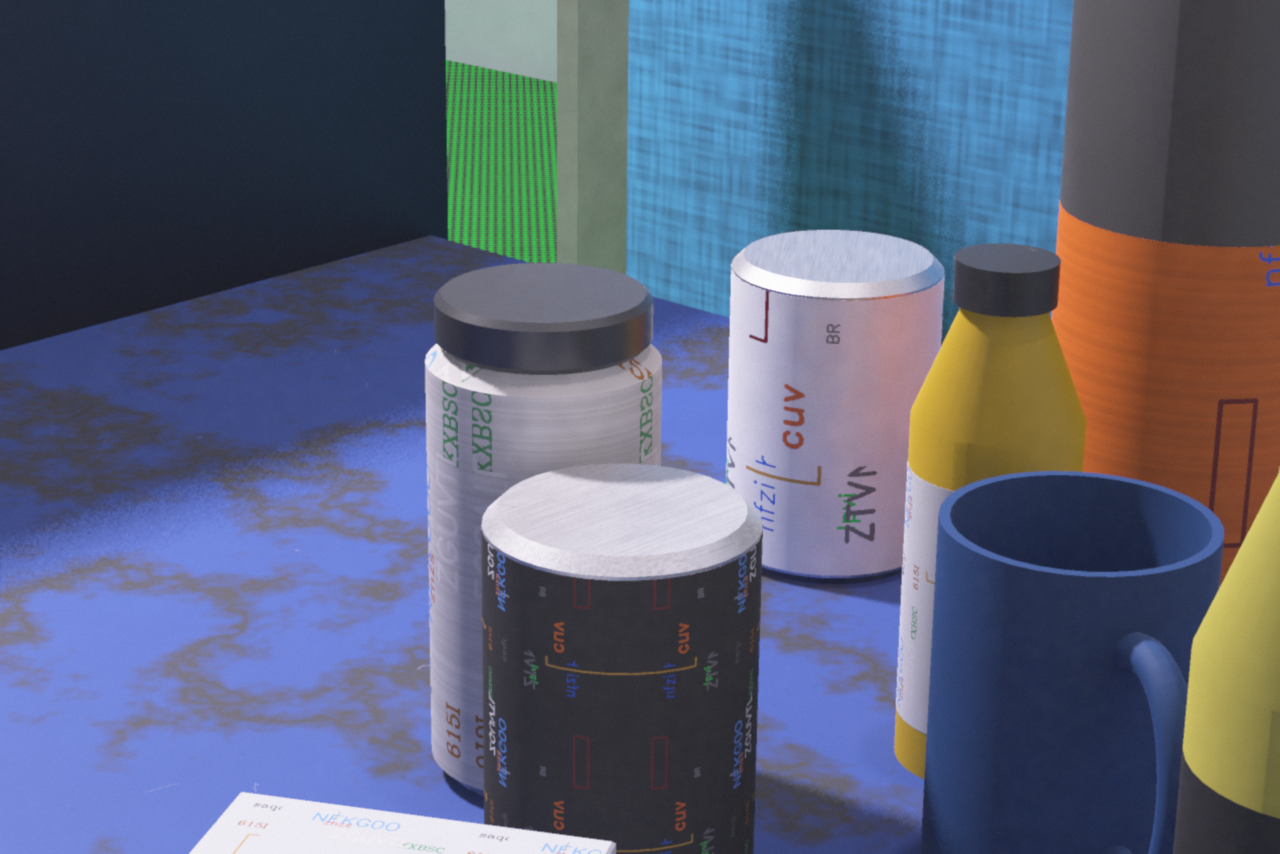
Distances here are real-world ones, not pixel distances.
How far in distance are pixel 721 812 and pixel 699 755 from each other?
0.83 inches

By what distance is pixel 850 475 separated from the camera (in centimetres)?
91.5

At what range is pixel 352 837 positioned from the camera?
629 mm

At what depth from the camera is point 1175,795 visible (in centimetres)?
64.9

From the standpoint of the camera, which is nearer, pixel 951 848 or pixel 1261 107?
pixel 951 848

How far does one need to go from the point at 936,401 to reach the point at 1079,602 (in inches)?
4.30

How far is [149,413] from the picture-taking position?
1092 millimetres

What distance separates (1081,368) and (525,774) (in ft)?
0.754

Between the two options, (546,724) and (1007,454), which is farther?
(1007,454)

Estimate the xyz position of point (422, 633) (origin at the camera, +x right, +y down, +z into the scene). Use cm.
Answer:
(-7.3, 6.9, 89.0)

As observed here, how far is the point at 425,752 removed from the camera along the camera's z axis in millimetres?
808

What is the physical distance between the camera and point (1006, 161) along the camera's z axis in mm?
1304

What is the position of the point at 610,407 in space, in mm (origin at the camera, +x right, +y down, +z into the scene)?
(-8, -5, 734)

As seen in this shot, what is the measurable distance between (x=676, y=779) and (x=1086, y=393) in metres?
0.205

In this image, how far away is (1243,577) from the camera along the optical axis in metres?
0.538

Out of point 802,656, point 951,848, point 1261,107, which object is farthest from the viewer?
point 802,656

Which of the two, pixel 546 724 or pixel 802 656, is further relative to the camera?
pixel 802 656

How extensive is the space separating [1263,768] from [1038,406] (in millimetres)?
233

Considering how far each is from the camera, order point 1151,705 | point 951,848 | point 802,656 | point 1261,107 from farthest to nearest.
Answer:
point 802,656 → point 1261,107 → point 951,848 → point 1151,705

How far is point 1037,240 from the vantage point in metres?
1.304

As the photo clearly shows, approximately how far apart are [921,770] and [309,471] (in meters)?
0.329

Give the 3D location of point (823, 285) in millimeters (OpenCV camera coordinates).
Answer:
(62, -48, 896)

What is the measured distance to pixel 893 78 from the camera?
4.392 feet
